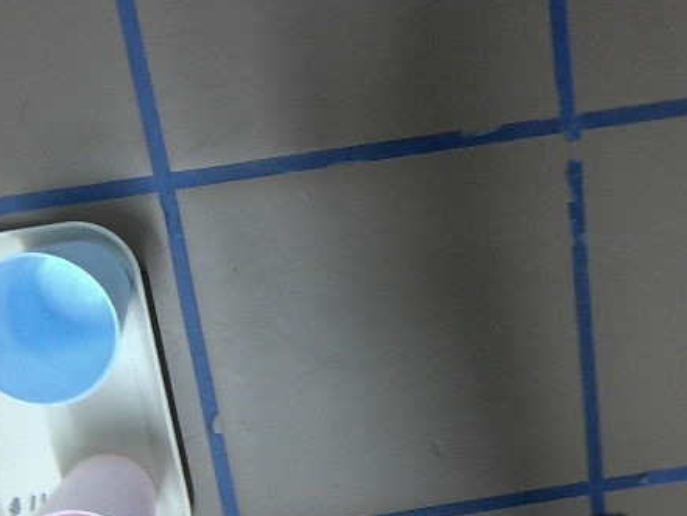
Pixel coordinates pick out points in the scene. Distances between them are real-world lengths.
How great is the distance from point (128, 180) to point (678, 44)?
32.6cm

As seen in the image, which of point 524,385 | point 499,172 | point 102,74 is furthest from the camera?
point 524,385

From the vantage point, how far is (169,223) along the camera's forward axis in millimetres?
421

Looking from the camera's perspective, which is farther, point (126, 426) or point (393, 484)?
point (393, 484)

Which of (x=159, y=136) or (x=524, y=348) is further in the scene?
(x=524, y=348)

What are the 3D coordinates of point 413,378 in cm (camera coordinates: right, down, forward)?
(4.4, 7.6, 45.6)

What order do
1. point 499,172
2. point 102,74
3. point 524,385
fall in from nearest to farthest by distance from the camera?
point 102,74, point 499,172, point 524,385

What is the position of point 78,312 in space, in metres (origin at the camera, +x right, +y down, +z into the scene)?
(-0.157, 0.032, 0.421)

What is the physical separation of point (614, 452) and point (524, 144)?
214 mm

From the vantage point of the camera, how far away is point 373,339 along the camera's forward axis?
0.448 meters

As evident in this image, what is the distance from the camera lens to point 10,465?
1.441ft

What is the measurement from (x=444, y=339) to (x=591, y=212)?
0.381ft

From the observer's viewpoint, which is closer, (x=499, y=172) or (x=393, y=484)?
(x=499, y=172)

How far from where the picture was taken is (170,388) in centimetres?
44.3

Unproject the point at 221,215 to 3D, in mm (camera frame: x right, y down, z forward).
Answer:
(-72, -25, 423)

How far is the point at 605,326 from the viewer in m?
0.461

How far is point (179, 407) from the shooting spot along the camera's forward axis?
1.464 ft

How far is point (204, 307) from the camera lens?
43.4 centimetres

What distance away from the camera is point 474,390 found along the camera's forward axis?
1.517 feet

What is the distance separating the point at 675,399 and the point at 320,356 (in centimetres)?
23.3

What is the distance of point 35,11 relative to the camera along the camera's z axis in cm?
38.8

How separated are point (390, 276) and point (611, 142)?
0.498ft
